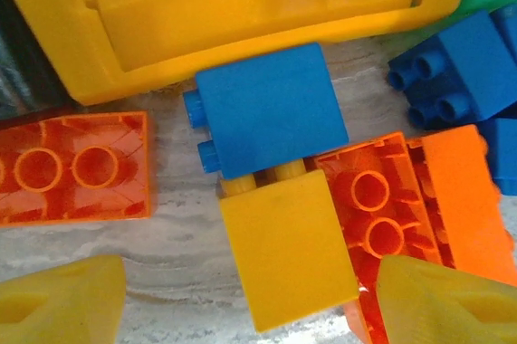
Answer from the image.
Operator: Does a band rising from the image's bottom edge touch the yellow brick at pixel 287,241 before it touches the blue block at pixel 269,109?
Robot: Yes.
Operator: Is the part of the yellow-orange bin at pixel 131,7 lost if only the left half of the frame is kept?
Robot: No.
